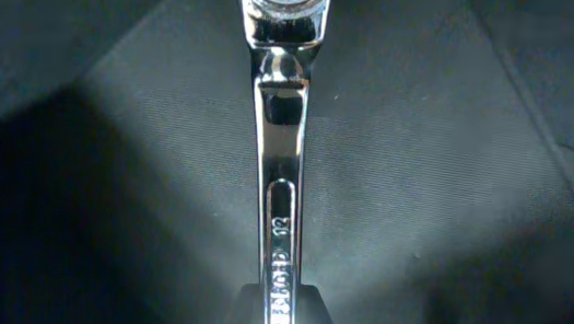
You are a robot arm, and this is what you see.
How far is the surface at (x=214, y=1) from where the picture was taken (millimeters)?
121mm
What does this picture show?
A shiny metal wrench lies upright in the frame over a dark, finely textured surface, with dark gripper tips at the bottom edge.
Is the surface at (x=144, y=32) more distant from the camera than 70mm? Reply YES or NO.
YES
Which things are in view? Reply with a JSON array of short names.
["metal wrench", "dark textured surface", "dark gripper tips"]
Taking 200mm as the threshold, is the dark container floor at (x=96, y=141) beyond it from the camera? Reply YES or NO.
NO
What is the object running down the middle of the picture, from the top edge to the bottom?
It is a shiny chrome wrench.
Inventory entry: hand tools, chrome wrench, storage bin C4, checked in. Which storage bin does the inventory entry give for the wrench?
The entry gives storage bin C4.
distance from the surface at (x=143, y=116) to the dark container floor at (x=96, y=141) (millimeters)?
23mm
